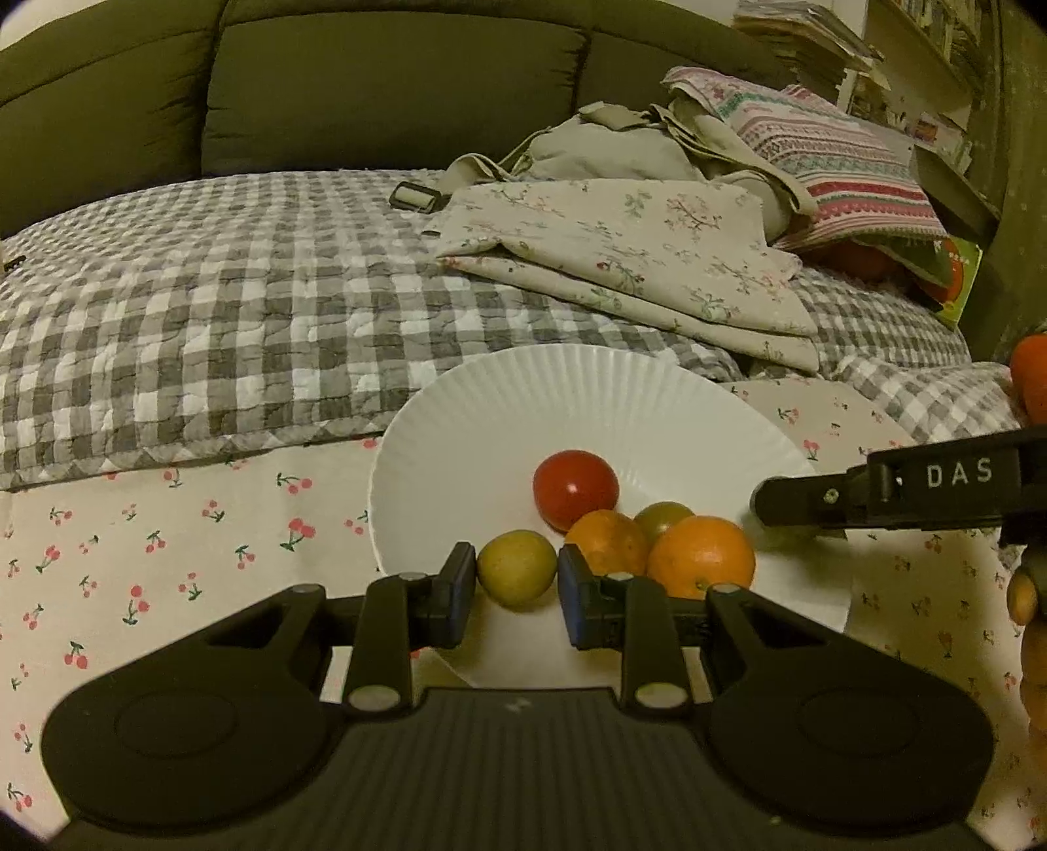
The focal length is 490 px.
How wide should I open the fingers to get around the small yellow-green round fruit, in cm? Format: JSON Answer: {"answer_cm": 2.5}
Let me know the depth of the red tomato. I need it in cm. Format: JSON Answer: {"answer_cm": 20.2}
What's the depth of the small yellow-green round fruit in this frame, in cm? Format: JSON Answer: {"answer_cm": 14.8}
